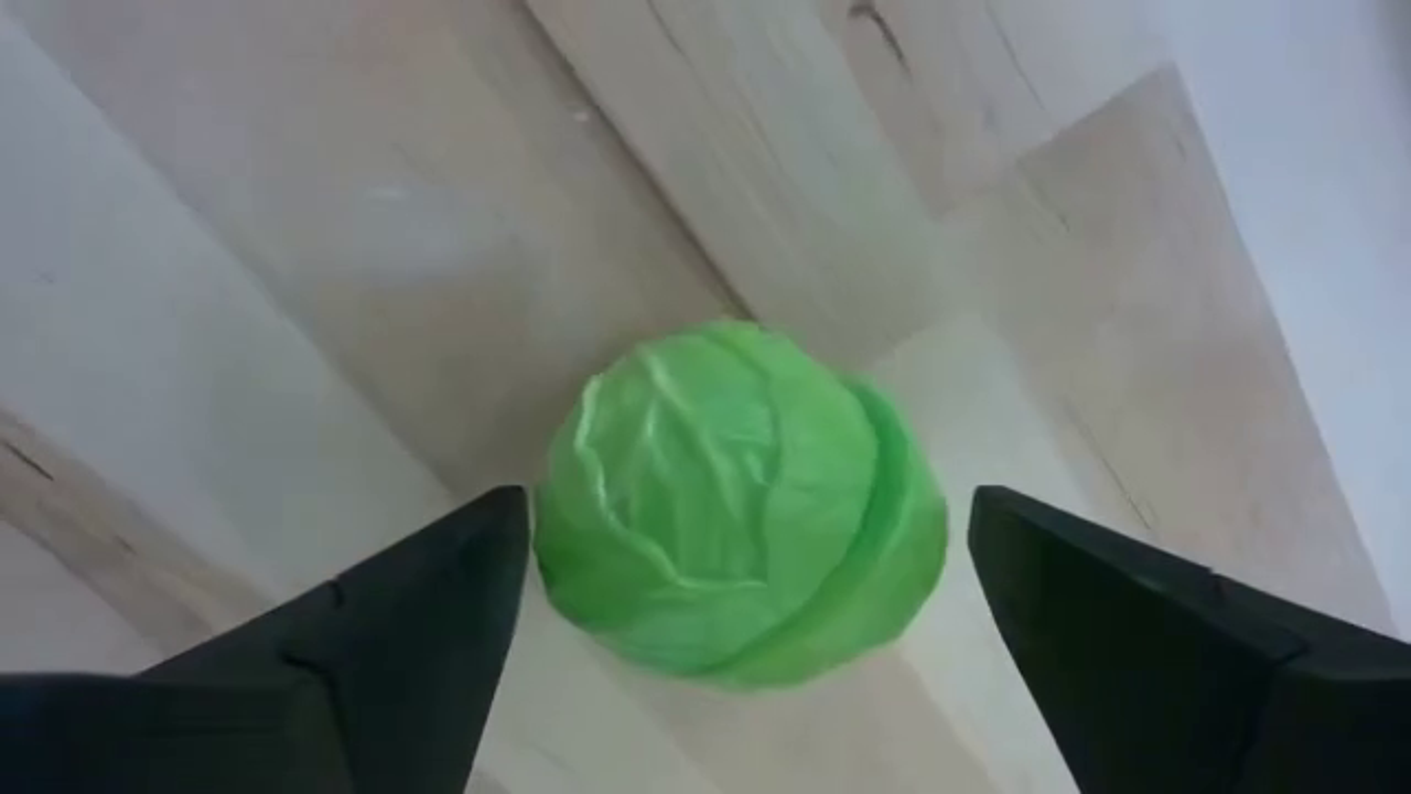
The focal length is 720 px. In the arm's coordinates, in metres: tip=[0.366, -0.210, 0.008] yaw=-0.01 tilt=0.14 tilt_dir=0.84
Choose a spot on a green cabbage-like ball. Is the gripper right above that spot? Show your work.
Green cabbage-like ball: at (739, 506)
Where the gripper would land: (772, 521)
Error right in the picture ≈ -0.008 m
Error up in the picture ≈ 0.011 m
Picture right, in the arm's axes = (cos(yaw), sin(yaw)) = (cos(-0.01), sin(-0.01)) = (1.000, -0.010)
Picture up, in the arm's axes = (-sin(yaw), cos(yaw)) = (0.010, 1.000)
Move = error right × picture right + error up × picture up = -0.008 × (1.000, -0.010) + 0.011 × (0.010, 1.000) = (-0.008, 0.011) m
New position = tip + move = (0.366, -0.210) + (-0.008, 0.011) = (0.358, -0.199) m
Distance to move = √((-0.008)² + 0.011²) = 0.014 m
Lined up (within 0.02 m)? 0.014 < 0.02, so yes
